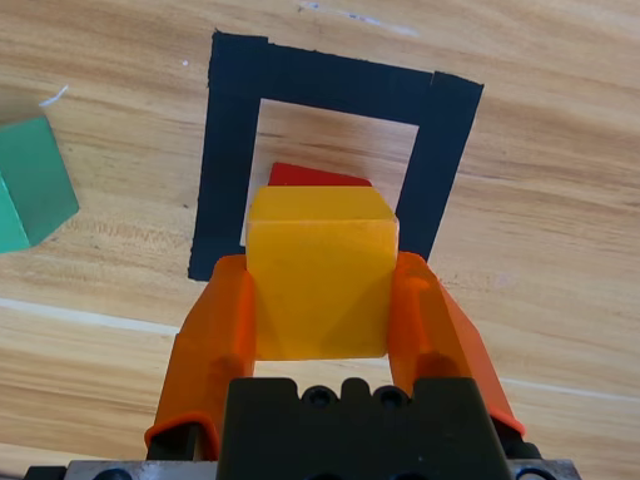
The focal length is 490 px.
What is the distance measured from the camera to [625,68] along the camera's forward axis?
0.613 ft

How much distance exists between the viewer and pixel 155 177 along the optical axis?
7.81 inches

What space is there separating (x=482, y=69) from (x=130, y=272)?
0.167m

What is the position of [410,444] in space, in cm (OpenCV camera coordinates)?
(1.3, 3.0, 7.2)

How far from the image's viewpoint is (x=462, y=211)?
0.208 meters

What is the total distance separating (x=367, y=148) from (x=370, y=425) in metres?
0.138

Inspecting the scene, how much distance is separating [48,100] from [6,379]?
0.469 feet

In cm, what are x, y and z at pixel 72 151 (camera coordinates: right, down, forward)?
(-10.0, -3.6, 19.3)

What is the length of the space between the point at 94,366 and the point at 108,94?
131mm

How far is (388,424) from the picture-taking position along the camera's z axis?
0.246 feet

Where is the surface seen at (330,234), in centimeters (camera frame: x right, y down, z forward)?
(0.2, -0.1, 12.5)

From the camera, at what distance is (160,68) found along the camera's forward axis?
0.597 ft

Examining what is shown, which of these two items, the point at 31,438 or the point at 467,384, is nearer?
the point at 467,384

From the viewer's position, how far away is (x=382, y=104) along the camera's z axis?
0.622 feet

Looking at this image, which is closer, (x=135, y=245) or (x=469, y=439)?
(x=469, y=439)

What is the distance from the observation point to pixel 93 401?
0.797ft

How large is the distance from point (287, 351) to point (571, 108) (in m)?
0.145

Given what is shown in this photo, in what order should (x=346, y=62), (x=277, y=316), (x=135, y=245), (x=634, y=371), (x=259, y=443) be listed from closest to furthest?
(x=259, y=443) < (x=277, y=316) < (x=346, y=62) < (x=135, y=245) < (x=634, y=371)

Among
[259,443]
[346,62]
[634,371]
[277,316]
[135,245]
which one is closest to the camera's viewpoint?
[259,443]

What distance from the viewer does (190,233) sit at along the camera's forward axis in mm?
209

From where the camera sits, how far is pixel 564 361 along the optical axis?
0.789 feet

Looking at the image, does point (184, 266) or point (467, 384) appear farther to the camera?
point (184, 266)

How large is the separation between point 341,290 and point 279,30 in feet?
0.339
